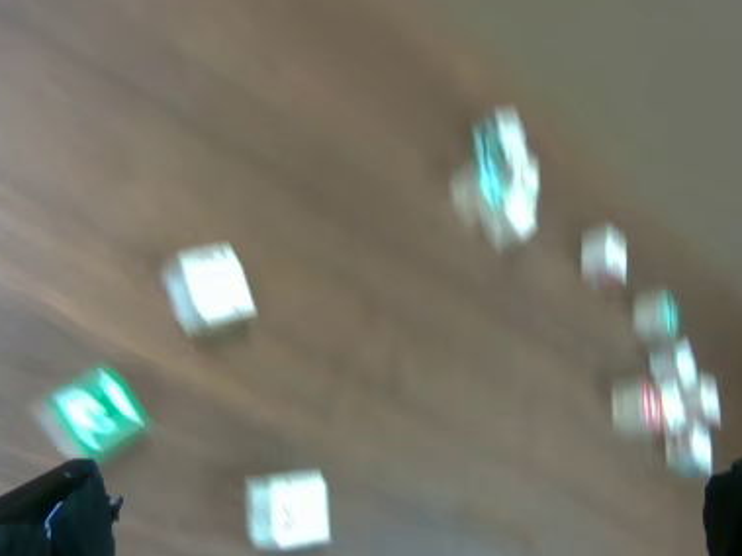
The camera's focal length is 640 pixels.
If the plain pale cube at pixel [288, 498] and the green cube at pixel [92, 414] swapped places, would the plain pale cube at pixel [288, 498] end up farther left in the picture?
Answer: yes
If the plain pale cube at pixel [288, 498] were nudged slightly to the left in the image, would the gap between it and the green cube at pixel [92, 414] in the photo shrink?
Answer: yes
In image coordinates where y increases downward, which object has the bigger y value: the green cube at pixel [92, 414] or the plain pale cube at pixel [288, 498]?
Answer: the plain pale cube
